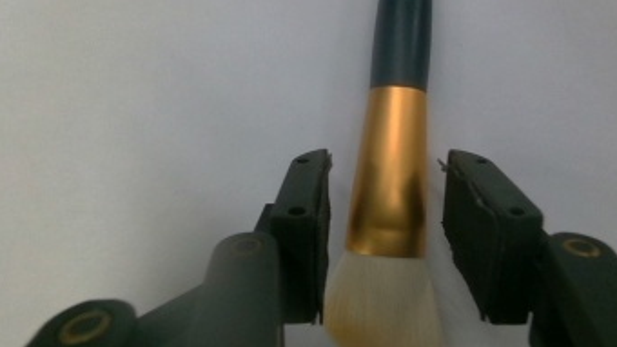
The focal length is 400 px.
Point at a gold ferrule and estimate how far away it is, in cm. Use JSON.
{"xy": [387, 211], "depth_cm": 10.7}
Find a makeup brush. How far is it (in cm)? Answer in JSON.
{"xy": [381, 318], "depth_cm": 10.0}
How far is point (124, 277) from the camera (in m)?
0.129
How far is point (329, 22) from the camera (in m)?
0.127
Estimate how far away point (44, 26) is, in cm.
13.5
